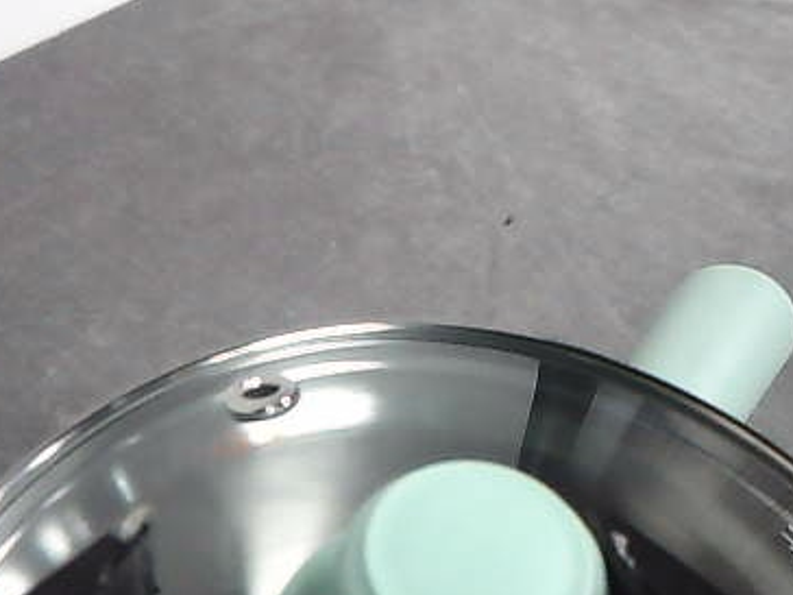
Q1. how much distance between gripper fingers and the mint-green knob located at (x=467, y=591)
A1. 0.8 inches

